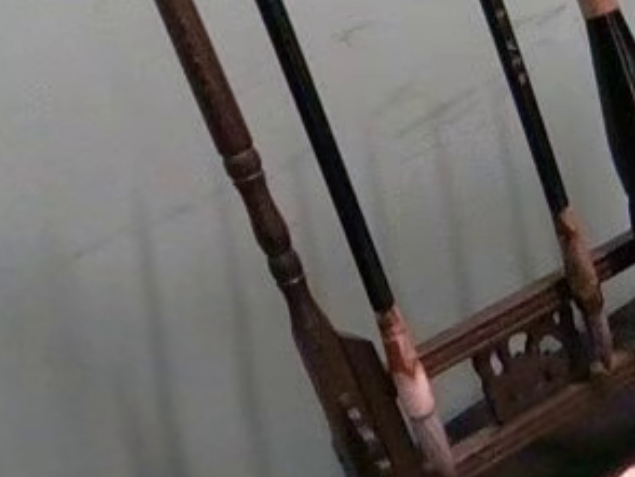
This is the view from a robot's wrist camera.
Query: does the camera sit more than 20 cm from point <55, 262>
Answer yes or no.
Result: Yes.
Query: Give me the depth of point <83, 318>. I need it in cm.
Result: That's 38.0 cm.
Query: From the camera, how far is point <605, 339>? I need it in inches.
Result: Depth: 11.2 in.
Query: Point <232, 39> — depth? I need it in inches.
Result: Depth: 14.9 in.
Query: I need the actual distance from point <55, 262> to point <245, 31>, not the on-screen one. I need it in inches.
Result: I get 5.3 in.
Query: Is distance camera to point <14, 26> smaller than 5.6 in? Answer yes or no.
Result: No.
